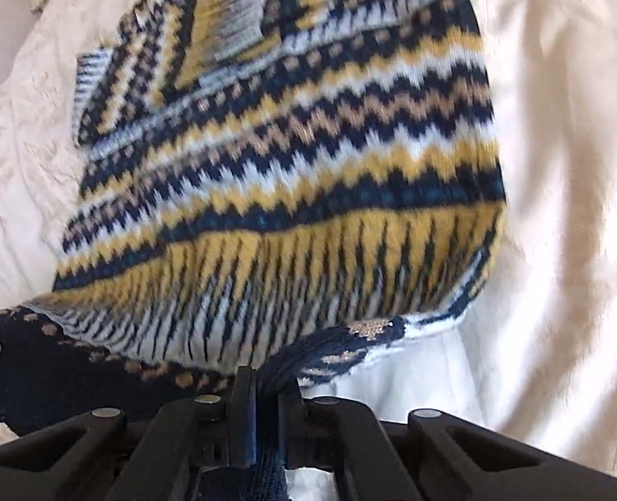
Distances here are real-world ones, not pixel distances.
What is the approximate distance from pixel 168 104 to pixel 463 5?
0.885ft

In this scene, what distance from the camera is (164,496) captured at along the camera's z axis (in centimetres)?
5.8

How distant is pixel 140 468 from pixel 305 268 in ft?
0.60

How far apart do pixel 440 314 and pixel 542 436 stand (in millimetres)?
68

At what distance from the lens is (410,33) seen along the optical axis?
25.6cm

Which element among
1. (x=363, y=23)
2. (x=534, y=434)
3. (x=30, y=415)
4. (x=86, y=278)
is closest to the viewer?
(x=534, y=434)

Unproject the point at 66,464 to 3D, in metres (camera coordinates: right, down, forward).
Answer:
(-0.040, 0.035, 0.064)

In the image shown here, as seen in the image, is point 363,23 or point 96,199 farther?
point 96,199

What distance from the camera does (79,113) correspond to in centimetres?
45.2

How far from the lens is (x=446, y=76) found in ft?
0.75

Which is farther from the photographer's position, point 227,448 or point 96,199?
point 96,199

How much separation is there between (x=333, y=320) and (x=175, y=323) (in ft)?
0.39

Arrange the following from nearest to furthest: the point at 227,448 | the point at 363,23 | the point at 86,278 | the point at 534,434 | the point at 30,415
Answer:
the point at 227,448 < the point at 534,434 < the point at 30,415 < the point at 363,23 < the point at 86,278

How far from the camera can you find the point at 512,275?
0.19m

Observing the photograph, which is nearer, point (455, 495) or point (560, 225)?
point (455, 495)

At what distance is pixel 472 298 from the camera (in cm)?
19.2

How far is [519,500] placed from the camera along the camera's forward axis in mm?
56

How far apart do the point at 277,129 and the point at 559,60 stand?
0.17 metres

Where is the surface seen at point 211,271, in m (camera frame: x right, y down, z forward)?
(-0.059, 0.013, 0.283)

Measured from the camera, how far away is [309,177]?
10.67 inches

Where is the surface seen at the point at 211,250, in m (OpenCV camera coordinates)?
(-0.060, 0.000, 0.288)

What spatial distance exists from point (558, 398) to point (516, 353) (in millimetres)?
27

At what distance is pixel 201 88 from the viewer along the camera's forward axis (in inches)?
14.52
